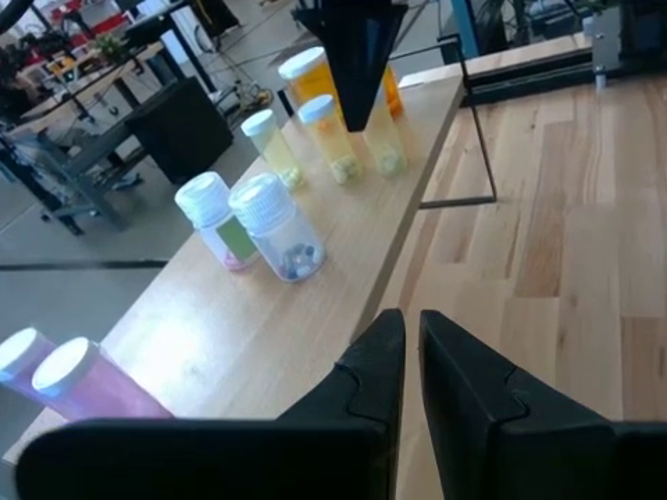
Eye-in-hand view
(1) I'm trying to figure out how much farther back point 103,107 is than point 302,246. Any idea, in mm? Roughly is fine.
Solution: About 3127 millimetres
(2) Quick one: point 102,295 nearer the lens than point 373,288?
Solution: No
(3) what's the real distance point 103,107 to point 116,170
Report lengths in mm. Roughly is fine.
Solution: About 472 millimetres
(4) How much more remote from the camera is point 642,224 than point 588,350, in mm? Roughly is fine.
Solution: About 56 millimetres
